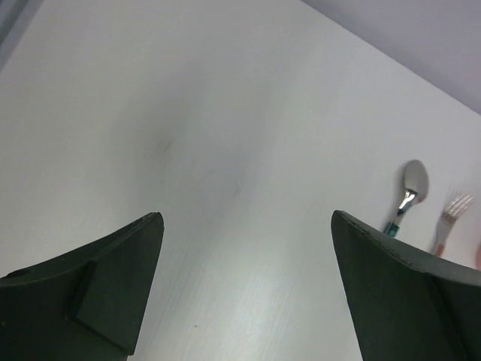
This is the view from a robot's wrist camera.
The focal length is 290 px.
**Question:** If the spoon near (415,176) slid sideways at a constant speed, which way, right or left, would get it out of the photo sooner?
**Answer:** Right.

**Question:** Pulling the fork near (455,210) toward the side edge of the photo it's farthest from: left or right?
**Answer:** Left.

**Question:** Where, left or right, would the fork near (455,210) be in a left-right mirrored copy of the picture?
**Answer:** Left.

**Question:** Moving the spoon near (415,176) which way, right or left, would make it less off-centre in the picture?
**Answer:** Left.

